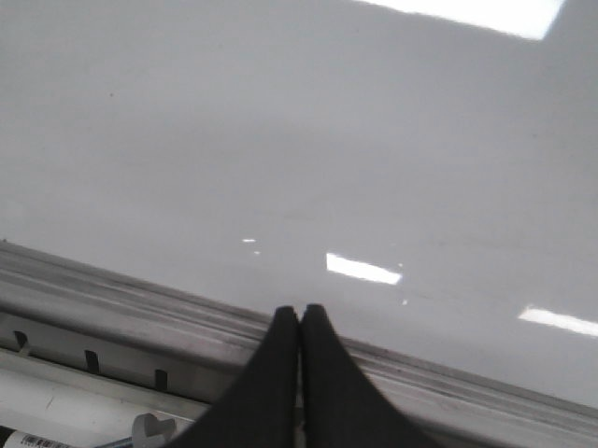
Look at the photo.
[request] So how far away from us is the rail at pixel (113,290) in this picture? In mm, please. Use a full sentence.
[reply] The estimated depth of the rail at pixel (113,290) from the camera is 151 millimeters.
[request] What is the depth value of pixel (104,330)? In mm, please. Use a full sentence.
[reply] The camera sees pixel (104,330) at a depth of 149 millimeters.
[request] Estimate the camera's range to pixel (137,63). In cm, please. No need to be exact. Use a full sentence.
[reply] The distance from the camera to pixel (137,63) is 15 centimeters.
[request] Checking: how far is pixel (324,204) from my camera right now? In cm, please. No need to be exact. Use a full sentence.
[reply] Relative to the camera, pixel (324,204) sits at a depth of 15 centimeters.
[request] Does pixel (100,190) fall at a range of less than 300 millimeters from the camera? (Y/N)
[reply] Y
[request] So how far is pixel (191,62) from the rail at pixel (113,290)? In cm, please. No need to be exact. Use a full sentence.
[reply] Pixel (191,62) and the rail at pixel (113,290) sit about 8 centimeters from each other.
